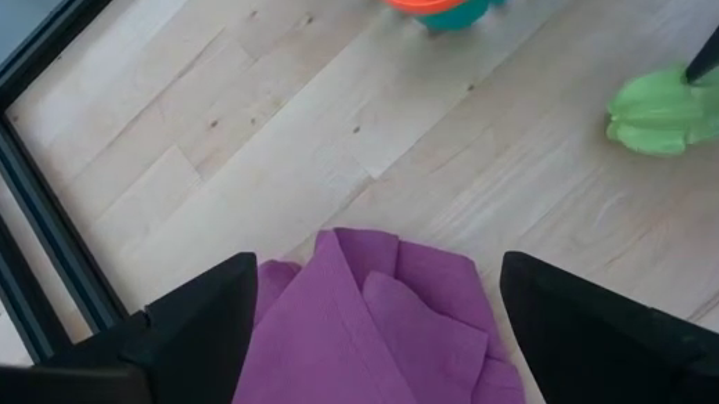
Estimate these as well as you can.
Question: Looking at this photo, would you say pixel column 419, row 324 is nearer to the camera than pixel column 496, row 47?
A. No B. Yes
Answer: B

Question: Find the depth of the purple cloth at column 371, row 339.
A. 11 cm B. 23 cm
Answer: B

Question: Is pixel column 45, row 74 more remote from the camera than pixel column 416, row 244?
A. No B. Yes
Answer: B

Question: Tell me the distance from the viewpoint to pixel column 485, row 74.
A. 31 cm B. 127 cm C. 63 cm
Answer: A

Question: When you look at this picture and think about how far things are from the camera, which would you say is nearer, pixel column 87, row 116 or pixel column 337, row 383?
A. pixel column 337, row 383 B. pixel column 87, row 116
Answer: A

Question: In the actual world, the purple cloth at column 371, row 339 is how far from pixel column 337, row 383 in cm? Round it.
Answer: 3 cm

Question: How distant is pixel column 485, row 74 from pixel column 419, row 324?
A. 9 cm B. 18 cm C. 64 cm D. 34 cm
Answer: B

